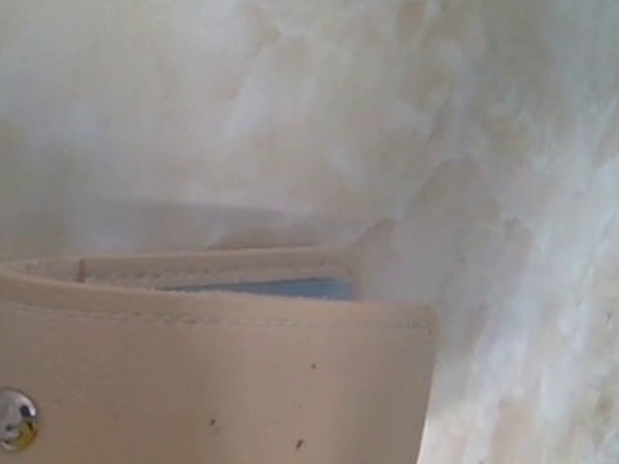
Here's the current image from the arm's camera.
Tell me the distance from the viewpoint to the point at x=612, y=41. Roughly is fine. 23 cm
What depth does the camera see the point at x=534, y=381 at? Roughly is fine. 23 cm
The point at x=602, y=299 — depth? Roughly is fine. 27 cm
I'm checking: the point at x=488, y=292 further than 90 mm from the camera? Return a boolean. true
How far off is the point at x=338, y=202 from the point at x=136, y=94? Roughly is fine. 5 cm
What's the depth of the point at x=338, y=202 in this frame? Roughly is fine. 14 cm
